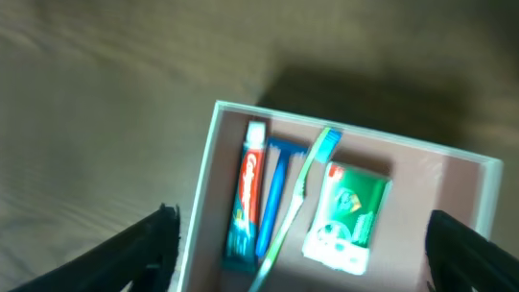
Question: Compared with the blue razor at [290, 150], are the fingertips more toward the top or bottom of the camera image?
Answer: Bottom.

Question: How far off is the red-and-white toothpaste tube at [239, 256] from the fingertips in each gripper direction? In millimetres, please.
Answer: Left by 61 millimetres, down by 173 millimetres, forward by 145 millimetres.

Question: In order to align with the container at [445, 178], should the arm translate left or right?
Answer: Right.

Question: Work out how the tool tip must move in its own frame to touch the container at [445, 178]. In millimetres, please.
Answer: Right by 129 millimetres, down by 93 millimetres, forward by 162 millimetres.

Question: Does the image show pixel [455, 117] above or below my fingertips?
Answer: Above.

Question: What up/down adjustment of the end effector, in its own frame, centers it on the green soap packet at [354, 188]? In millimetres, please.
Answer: Down by 92 millimetres.

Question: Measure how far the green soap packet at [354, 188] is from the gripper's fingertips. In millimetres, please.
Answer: 178 millimetres.

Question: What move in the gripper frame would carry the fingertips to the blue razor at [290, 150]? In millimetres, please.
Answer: Left by 12 millimetres, down by 77 millimetres, forward by 183 millimetres.

